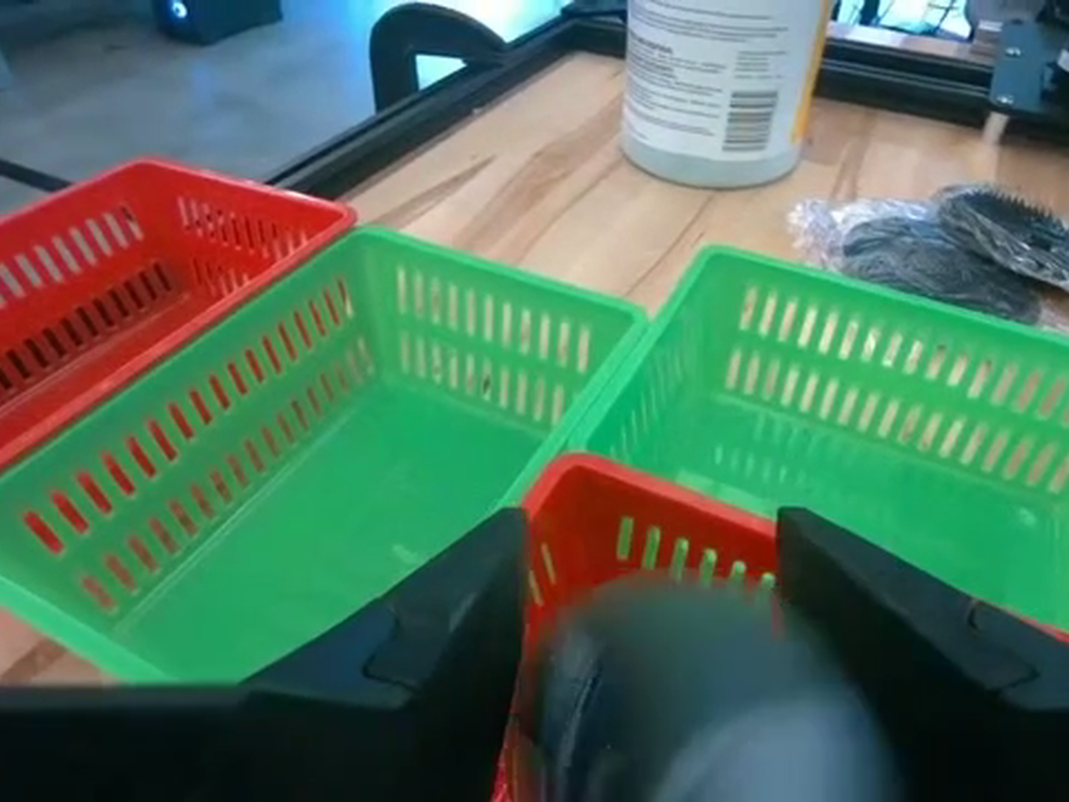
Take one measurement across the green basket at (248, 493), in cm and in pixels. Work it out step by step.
Real size: about 15.3 cm
Edges: (45, 631), (557, 283)
Size in the image = sqrt((557 - 45)^2 + (631 - 283)^2) = 619 px
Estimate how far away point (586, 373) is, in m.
0.233
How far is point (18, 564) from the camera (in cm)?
16.9
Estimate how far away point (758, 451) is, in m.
0.254
